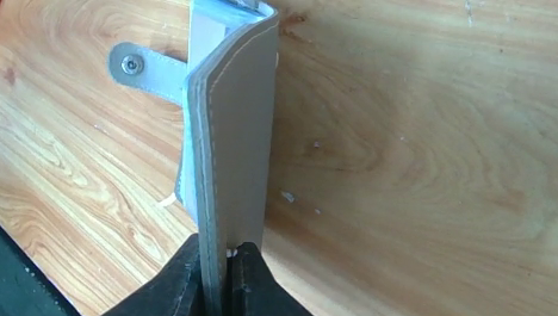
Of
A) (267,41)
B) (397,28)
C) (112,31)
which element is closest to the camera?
(267,41)

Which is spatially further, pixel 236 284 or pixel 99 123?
pixel 99 123

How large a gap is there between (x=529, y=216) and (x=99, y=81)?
0.241m

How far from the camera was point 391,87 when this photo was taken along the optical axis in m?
0.187

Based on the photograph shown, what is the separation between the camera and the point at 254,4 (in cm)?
19.9

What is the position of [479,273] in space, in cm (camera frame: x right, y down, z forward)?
(6.4, 3.7, 16.7)

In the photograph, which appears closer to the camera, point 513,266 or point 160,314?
point 160,314

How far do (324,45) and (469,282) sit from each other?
4.01 inches

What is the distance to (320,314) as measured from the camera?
203mm

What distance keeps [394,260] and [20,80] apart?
31.1 centimetres

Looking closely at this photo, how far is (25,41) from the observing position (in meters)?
0.363

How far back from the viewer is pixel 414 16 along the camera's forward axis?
0.183 m

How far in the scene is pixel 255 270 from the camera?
0.113m

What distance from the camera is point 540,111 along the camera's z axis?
0.517ft

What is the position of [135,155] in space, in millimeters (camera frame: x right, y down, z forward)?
(-80, -1, 280)

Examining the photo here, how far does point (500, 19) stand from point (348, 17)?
0.055 m

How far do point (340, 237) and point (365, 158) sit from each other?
0.106ft

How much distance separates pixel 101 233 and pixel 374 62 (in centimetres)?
19.5

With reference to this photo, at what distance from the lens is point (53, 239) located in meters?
0.337

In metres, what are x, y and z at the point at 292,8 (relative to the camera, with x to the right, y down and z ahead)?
(0.005, -0.061, 0.215)

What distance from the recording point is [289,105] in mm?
215

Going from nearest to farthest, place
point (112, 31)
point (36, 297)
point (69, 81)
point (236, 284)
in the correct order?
point (236, 284) → point (112, 31) → point (69, 81) → point (36, 297)

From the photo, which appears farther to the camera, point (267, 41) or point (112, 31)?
point (112, 31)
